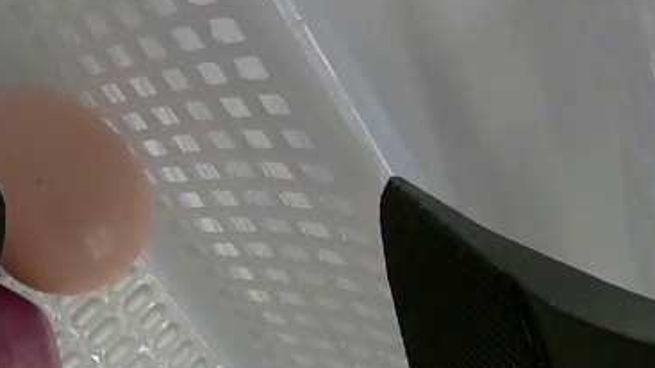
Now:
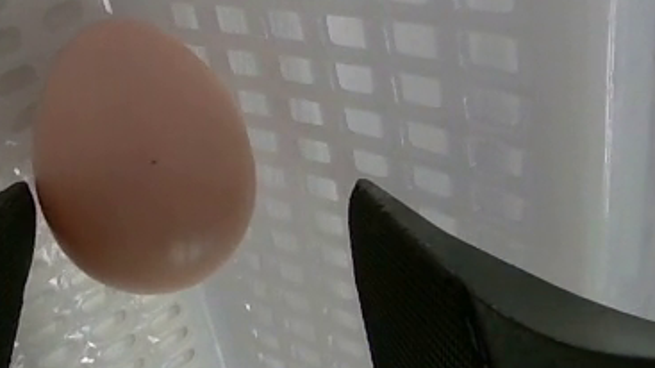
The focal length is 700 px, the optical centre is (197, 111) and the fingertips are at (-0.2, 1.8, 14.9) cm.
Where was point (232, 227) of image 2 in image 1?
[133, 224]
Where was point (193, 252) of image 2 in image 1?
[107, 248]
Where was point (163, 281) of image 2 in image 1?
[96, 277]
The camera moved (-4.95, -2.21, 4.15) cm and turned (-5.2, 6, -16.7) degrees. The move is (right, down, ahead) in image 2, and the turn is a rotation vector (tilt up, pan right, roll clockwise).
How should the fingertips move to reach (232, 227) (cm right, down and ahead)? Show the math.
Same point in image 1: (133, 224)
Lens distortion: small
Corrected for the turn = (133, 224) rotated by (5.2, -6, 16.7) degrees = (39, 128)
Disparity in x = 39 - 232 = -193 px
Pixels from centre = 39 - 197 = -158 px
Depth = (focal length * move right - pixels from centre * move ahead) / disparity = (700 * (-4.95) - (-158) * 4.15) / (-193) = (-3465 - (-655.7)) / (-193) = -2809.3 / (-193) = 14.6 cm
Right of the camera = (x - centre x) * depth / focal length = (232 - 197) * 14.6 / 700 = 0.7 cm
Down from the camera = (y - centre y) * depth / focal length = (227 - 111) * 14.6 / 700 = 2.4 cm
From the fingertips = (right, down, depth) - fingertips = (0.7, 2.4, 14.6) - (-0.2, 1.8, 14.9) = (0.9, 0.6, -0.3) cm
Between the fingers? yes
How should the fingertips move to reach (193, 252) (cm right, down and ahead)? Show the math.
Same point in image 1: (107, 248)
Lens distortion: small
Corrected for the turn = (107, 248) rotated by (5.2, -6, 16.7) degrees = (7, 144)
Disparity in x = 7 - 193 = -186 px
Pixels from centre = 7 - 197 = -190 px
Depth = (focal length * move right - pixels from centre * move ahead) / disparity = (700 * (-4.95) - (-190) * 4.15) / (-186) = (-3465 - (-788.5)) / (-186) = -2676.5 / (-186) = 14.4 cm
Right of the camera = (x - centre x) * depth / focal length = (193 - 197) * 14.4 / 700 = -0.1 cm
Down from the camera = (y - centre y) * depth / focal length = (252 - 111) * 14.4 / 700 = 2.9 cm
From the fingertips = (right, down, depth) - fingertips = (-0.1, 2.9, 14.4) - (-0.2, 1.8, 14.9) = (0.1, 1.1, -0.5) cm
Between the fingers? yes
